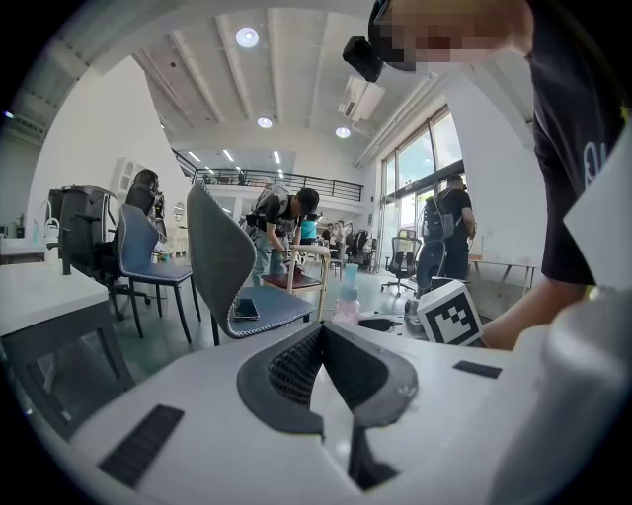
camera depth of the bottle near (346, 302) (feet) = 0.7
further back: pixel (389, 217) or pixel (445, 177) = pixel (389, 217)
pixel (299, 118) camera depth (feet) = 16.3
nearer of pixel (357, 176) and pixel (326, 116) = pixel (326, 116)
